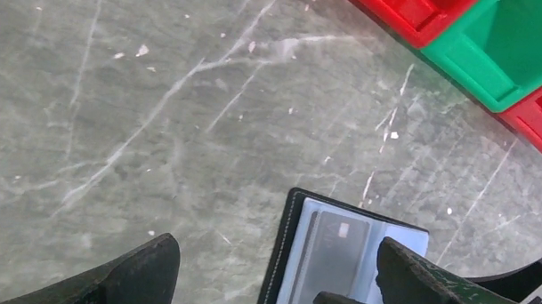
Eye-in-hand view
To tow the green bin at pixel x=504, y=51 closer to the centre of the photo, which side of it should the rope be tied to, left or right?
left
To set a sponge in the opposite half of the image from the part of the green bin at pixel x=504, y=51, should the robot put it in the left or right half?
left
